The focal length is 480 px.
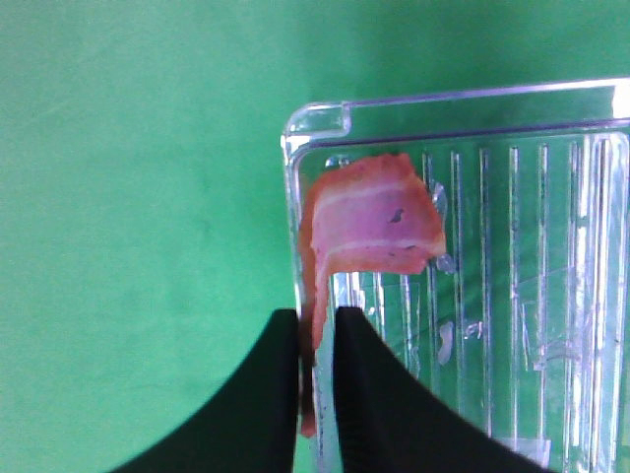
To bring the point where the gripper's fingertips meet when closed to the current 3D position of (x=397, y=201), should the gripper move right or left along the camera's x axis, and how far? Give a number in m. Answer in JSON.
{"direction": "right", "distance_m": 0.034}

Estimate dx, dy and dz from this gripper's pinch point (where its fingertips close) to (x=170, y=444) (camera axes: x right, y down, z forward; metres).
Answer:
(-0.019, -0.001, -0.055)

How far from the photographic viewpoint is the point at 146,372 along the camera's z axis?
0.227 metres

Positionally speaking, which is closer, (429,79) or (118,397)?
(429,79)

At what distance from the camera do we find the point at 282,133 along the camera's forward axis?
19.8 cm

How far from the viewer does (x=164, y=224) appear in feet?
0.692

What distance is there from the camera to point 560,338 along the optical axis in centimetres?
20.4

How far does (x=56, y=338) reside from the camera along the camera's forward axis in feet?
0.745

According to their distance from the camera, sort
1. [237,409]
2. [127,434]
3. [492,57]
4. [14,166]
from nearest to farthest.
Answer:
[237,409], [492,57], [14,166], [127,434]

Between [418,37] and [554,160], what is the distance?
0.232ft

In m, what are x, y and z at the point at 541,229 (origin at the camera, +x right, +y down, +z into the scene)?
(0.092, 0.006, 0.196)

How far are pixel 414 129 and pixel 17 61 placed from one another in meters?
0.165

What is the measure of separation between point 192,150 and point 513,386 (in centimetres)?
17.0

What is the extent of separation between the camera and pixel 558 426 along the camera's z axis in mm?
212

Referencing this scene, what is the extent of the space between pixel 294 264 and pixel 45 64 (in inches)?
5.17

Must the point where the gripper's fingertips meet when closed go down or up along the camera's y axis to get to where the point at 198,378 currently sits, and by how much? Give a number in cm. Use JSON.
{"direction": "down", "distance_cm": 4.4}

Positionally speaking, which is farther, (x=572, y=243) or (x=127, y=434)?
(x=127, y=434)

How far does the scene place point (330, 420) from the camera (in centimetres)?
22.1

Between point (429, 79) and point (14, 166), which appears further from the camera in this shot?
point (14, 166)

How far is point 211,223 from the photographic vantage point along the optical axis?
209 millimetres

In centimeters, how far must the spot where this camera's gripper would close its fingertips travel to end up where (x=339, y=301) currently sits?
9.0

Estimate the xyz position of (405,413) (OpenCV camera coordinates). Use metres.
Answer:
(0.014, 0.030, 0.074)

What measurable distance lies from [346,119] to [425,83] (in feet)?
0.109

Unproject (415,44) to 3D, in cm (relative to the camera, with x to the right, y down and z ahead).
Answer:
(3.9, -6.5, 18.7)

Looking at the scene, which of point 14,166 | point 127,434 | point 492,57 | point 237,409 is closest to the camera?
point 237,409

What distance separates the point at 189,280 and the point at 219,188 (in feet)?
0.144

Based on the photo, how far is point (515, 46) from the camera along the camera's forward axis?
18.4cm
